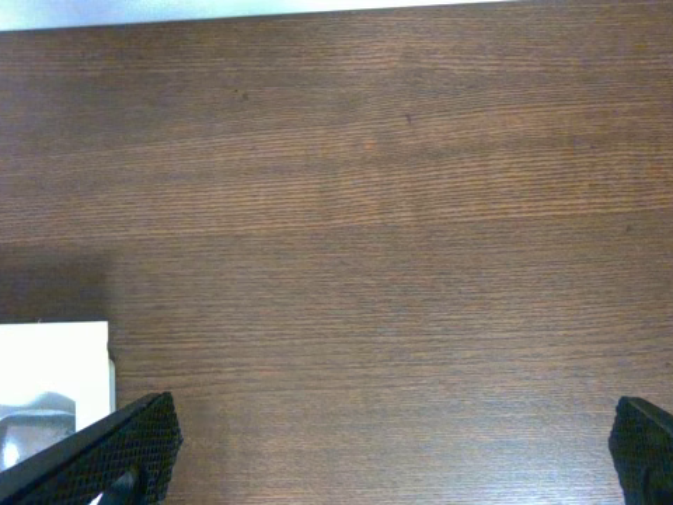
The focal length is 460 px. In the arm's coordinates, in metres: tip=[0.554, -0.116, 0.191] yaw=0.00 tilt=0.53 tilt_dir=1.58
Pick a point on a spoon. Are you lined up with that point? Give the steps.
Spoon: pixel (27, 429)
Spot straight below the gripper: (392, 335)
Offset right in the picture ≈ -0.228 m
Offset up in the picture ≈ -0.059 m
Picture right, in the arm's axes = (cos(yaw), sin(yaw)) = (cos(0.00), sin(0.00)) = (1.000, 0.000)
Picture up, in the arm's axes = (-sin(yaw), cos(yaw)) = (0.000, 1.000)
Move = offset right × picture right + offset up × picture up = -0.228 × (1.000, 0.000) + (-0.059) × (0.000, 1.000) = (-0.228, -0.059) m
Target = tip + move = (0.554, -0.116) + (-0.228, -0.059) = (0.326, -0.175) m
Distance to move = √((-0.228)² + (-0.059)²) = 0.236 m
Lined up (within 0.02 m)? 0.236 ≥ 0.02, so no
